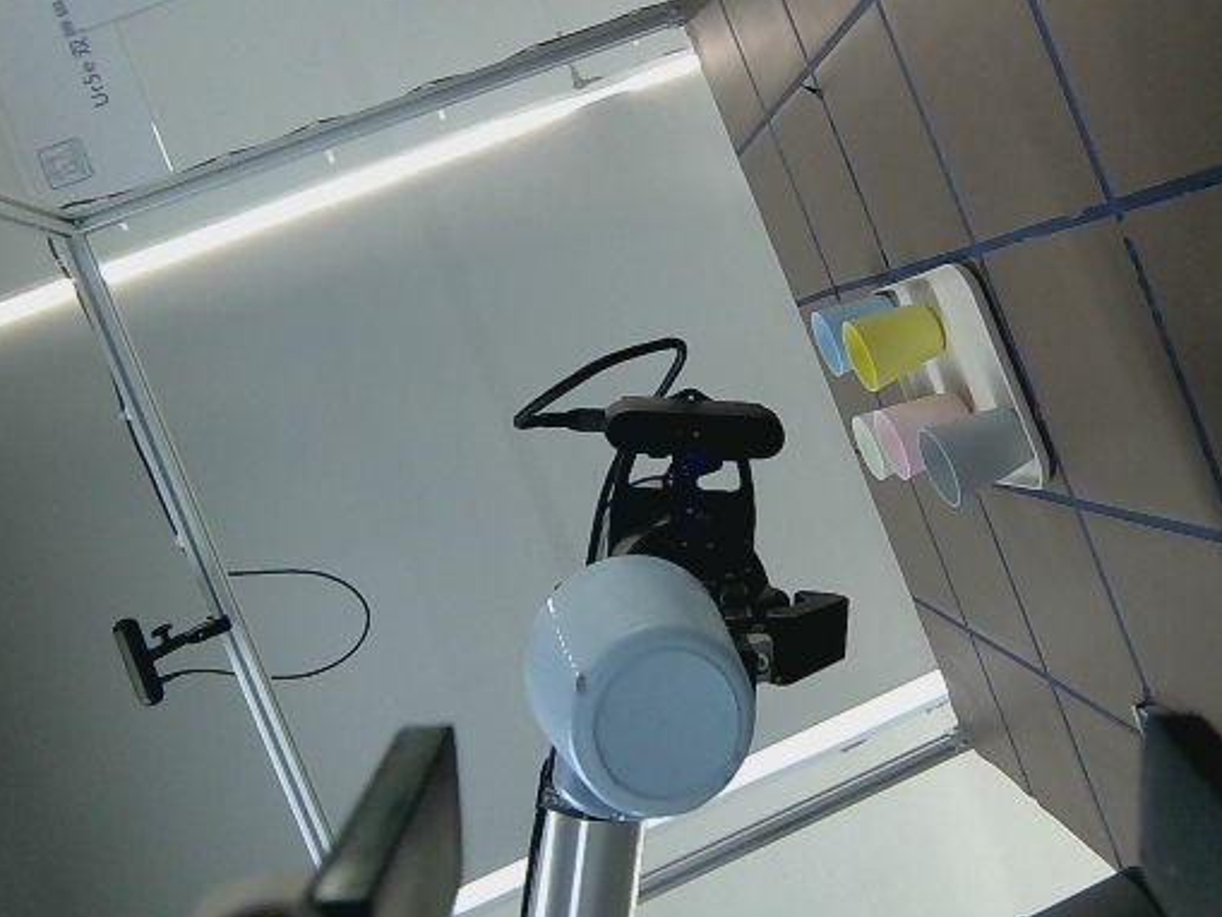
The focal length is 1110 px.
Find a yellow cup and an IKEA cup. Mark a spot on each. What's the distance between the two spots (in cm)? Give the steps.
Yellow cup: pixel (889, 344), depth ≈ 111.7 cm
IKEA cup: pixel (894, 423), depth ≈ 112.6 cm
Difference in the image plane ≈ 8.1 cm
Depth difference = 112.6 - 111.7 = 0.9 cm
Distance = √(difference in the image plane² + depth difference²) = √(8.1² + 0.9²) = 8.1 cm
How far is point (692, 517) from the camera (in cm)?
51.6
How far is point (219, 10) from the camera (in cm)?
256.2
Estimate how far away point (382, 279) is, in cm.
247.2
